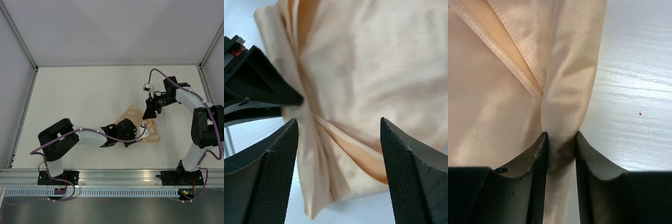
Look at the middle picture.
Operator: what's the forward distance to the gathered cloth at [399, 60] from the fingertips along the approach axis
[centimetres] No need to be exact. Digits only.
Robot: 8
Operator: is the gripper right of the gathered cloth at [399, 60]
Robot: nope
